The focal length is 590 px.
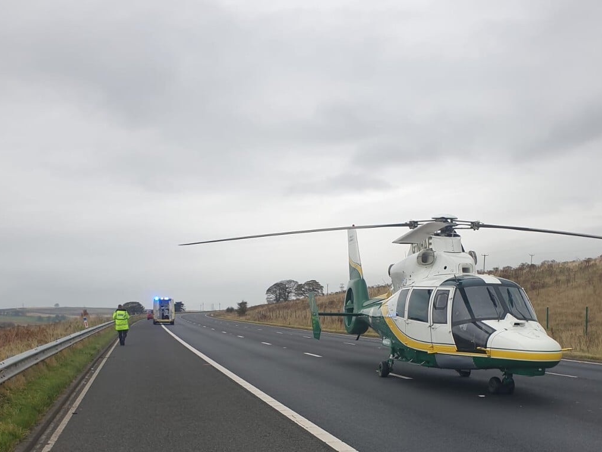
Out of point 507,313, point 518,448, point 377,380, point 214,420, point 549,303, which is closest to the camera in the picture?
point 518,448

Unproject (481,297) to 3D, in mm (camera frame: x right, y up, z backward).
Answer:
(3469, -1377, -11197)

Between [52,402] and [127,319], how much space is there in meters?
17.9

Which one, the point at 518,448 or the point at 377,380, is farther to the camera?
the point at 377,380

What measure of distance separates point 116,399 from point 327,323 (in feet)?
123

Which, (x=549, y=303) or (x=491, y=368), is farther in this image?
(x=549, y=303)

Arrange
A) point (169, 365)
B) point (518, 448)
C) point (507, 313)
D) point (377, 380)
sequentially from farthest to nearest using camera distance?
point (169, 365) → point (377, 380) → point (507, 313) → point (518, 448)

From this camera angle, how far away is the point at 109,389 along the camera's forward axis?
40.9 ft

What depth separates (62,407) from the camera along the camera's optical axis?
10.4 m

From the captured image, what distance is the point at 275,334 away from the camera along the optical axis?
117ft

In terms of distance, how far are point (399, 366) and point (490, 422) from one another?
8.59 metres

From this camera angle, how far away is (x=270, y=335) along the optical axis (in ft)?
112

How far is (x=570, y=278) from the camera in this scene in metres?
45.8

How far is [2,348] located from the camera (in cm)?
1656

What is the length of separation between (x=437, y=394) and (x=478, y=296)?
204 centimetres

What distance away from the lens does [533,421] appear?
27.6 ft

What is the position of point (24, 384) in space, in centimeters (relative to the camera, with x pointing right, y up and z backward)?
(-534, -306, -1142)

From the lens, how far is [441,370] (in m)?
15.8

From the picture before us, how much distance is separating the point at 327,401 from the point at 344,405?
498mm

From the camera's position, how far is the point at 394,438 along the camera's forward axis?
7401mm

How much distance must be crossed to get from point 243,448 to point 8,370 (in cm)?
546

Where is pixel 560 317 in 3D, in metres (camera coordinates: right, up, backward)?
(15.38, -5.46, -34.54)

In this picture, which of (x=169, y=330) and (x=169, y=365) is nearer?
(x=169, y=365)
